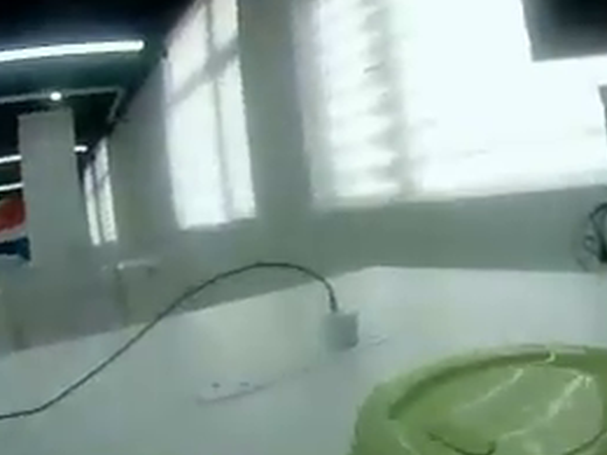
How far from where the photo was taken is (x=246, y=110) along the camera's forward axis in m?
3.142

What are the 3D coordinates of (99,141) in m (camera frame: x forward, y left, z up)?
(6.401, 2.870, 1.221)

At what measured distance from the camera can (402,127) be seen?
196.2 centimetres

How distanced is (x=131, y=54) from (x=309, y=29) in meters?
3.192

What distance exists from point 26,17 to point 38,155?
2136mm

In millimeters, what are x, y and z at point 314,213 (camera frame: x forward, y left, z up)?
(2571, -54, 73)

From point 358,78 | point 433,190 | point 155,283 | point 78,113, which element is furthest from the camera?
point 78,113

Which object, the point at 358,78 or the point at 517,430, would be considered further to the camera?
the point at 358,78

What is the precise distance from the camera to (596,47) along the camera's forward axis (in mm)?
803

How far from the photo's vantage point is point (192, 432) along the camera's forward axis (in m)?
0.445

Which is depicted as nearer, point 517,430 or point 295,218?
point 517,430

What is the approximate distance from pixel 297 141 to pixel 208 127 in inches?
51.33

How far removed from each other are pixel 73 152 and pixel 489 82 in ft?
17.105

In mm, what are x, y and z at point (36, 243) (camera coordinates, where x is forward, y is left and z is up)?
(4954, 3020, -112)

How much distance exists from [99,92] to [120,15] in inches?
65.73

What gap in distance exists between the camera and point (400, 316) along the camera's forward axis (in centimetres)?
80.0

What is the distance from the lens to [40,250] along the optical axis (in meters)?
4.968

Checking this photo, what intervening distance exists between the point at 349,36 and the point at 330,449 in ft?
6.978

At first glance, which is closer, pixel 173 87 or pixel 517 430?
pixel 517 430

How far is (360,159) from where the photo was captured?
7.254 feet

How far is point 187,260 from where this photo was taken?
425.7 cm

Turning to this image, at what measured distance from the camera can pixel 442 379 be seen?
289mm

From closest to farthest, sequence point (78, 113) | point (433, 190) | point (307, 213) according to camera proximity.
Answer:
point (433, 190) < point (307, 213) < point (78, 113)
